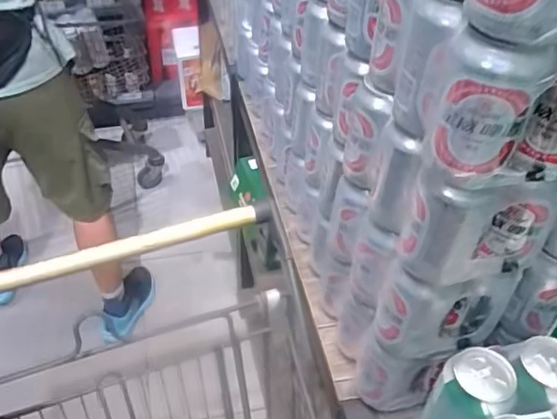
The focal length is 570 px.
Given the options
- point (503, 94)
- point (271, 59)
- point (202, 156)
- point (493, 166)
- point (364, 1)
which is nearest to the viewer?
point (503, 94)

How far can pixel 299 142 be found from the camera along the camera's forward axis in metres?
0.824

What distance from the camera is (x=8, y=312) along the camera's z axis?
5.249ft

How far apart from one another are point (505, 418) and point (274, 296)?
313mm

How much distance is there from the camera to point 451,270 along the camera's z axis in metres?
0.500

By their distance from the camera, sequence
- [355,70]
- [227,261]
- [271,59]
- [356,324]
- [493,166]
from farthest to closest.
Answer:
[227,261] → [271,59] → [356,324] → [355,70] → [493,166]

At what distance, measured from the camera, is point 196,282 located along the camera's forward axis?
6.001 feet

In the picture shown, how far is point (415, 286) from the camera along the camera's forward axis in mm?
523

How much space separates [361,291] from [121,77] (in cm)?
154.1

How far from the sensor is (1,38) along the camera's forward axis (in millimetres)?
1087

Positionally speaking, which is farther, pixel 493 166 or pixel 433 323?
pixel 433 323

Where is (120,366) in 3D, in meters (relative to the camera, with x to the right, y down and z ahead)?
(-0.189, 0.187, 0.667)

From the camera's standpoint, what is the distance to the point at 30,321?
1609 mm

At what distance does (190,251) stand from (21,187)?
0.654m

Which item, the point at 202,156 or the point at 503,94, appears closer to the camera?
the point at 503,94

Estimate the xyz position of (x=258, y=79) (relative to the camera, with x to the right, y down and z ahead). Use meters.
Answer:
(-0.035, -0.223, 0.973)

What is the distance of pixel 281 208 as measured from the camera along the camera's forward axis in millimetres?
917

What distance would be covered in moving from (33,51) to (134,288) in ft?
2.703

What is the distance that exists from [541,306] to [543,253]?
67 millimetres

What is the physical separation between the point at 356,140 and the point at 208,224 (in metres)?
0.251

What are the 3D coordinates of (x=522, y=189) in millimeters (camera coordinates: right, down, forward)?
(196, -16, 477)

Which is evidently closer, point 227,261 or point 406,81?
point 406,81

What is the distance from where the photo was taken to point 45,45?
3.638ft
